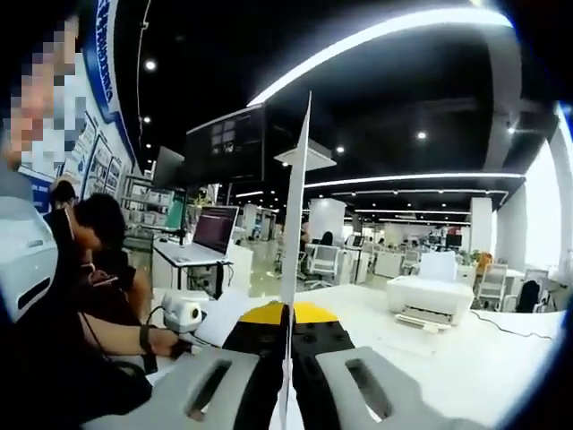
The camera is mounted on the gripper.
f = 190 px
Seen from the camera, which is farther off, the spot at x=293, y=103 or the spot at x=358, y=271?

The spot at x=358, y=271

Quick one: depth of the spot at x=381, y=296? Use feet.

3.1 ft

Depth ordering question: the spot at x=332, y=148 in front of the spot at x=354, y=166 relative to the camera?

Yes

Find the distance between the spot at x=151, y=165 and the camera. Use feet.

14.7 ft

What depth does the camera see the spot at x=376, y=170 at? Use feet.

13.2 ft

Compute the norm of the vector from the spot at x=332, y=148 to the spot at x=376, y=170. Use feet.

4.4 ft

